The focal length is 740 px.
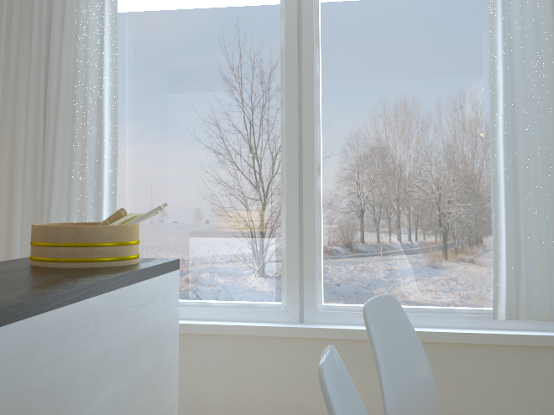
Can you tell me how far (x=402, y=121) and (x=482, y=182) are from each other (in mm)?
494

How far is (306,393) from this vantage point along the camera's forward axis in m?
3.82

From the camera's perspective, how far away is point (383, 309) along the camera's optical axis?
2189 millimetres

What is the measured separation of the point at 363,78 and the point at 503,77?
27.5 inches

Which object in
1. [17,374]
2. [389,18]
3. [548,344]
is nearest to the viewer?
[17,374]

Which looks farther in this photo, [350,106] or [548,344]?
[350,106]

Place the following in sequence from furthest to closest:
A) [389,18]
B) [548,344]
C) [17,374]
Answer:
[389,18], [548,344], [17,374]

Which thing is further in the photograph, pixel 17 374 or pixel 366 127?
pixel 366 127

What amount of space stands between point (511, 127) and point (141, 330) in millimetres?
2101

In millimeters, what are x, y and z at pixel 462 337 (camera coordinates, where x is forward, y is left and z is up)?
(3648, -878, -607)

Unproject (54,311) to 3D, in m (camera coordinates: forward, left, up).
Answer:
(1.82, 0.54, -0.25)

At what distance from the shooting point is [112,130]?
3.94m

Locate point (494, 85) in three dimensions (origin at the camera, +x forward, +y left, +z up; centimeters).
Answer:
(363, -107, 60)

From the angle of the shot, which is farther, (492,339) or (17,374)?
(492,339)

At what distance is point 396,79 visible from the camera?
382 cm

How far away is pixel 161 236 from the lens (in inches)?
159

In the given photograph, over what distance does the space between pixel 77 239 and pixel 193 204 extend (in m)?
1.55

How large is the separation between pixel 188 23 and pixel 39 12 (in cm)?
83

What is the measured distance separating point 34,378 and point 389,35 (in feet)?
8.86

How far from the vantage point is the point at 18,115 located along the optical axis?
3.97m

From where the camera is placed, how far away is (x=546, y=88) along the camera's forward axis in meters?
3.53

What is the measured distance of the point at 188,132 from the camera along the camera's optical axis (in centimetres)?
400

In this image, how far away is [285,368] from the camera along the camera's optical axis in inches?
151
